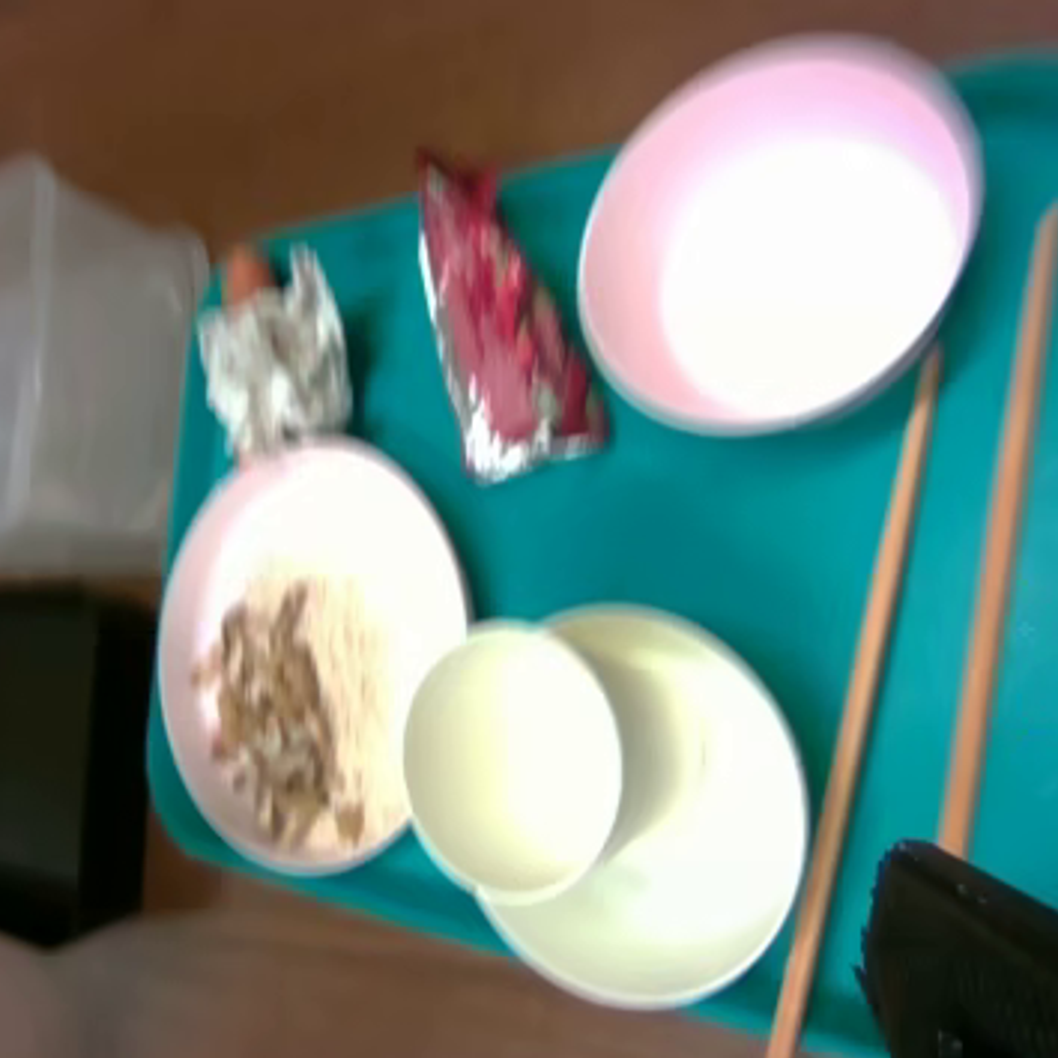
**Question:** Suppose two grippers wait at opposite side edges of the image. Which one, left or right, has the shorter reach to the bowl seen at <324, 509>?
[a] right
[b] left
**Answer:** b

**Question:** If I flick the teal tray seen at <706, 527> sideways toward whichever left-or-right border of the image is closest, does it go left or right?
[a] left
[b] right
**Answer:** b

